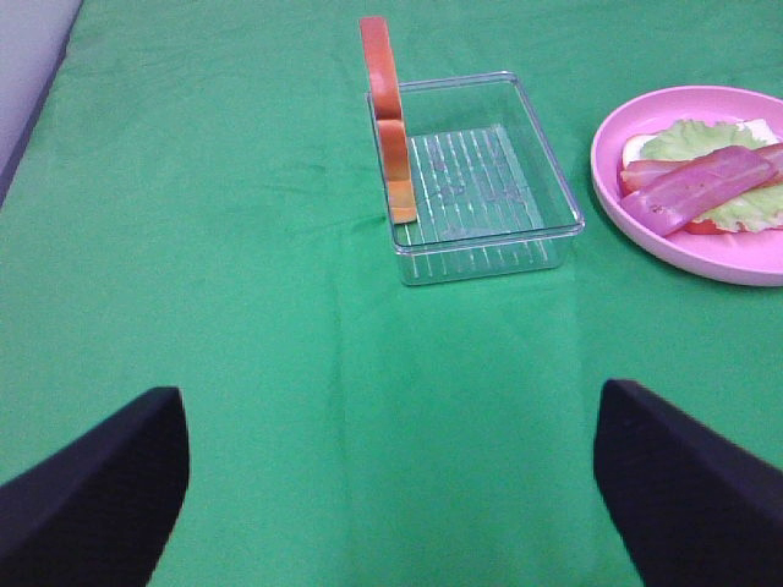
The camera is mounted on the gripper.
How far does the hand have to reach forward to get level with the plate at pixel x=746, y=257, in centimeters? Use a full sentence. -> The approach-axis offset between the TCP and the plate at pixel x=746, y=257 is 31.0 centimeters.
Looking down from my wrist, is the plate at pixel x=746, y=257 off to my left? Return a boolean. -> false
